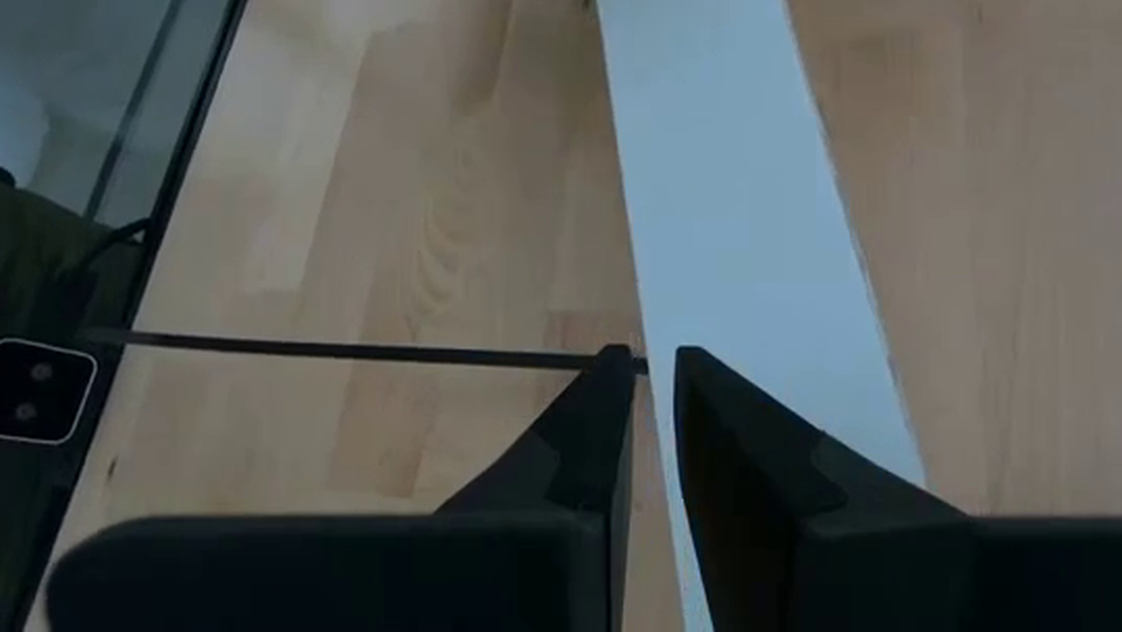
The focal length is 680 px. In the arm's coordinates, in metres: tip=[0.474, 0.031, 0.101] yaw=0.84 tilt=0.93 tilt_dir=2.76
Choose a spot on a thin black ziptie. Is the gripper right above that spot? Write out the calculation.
Thin black ziptie: pixel (337, 352)
Going straight down, the gripper lands at: (779, 487)
Offset right in the picture ≈ -0.189 m
Offset up in the picture ≈ 0.073 m
Picture right, in the arm's axes = (cos(yaw), sin(yaw)) = (cos(0.84), sin(0.84)) = (0.667, 0.745)
Picture up, in the arm's axes = (-sin(yaw), cos(yaw)) = (-0.745, 0.667)
Move = offset right * picture right + offset up * picture up = -0.189 * (0.667, 0.745) + 0.073 * (-0.745, 0.667) = (-0.180, -0.092) m
Goal = tip + move = (0.474, 0.031) + (-0.180, -0.092) = (0.294, -0.061) m
Distance to move = sqrt((-0.180)^2 + (-0.092)^2) = 0.202 m
Lined up (within 0.02 m)? 0.202 >= 0.02, so no
